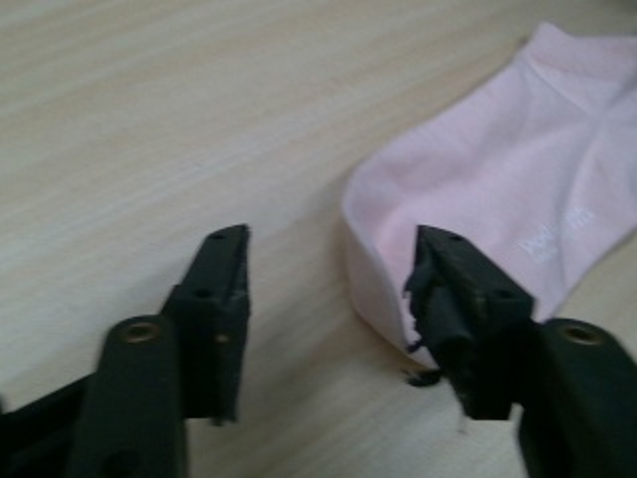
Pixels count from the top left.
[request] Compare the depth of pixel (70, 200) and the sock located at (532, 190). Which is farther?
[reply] The sock located at (532, 190)
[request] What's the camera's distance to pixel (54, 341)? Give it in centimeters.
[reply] Approximately 11.1 cm
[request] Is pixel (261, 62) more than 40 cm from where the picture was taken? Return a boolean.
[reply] False
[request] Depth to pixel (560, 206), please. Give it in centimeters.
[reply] Approximately 16.6 cm
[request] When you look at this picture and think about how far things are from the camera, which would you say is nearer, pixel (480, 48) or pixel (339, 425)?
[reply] Pixel (339, 425)
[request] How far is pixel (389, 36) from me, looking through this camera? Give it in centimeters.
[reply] Approximately 18.7 cm
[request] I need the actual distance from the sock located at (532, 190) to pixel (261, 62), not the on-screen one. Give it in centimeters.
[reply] Approximately 11.4 cm
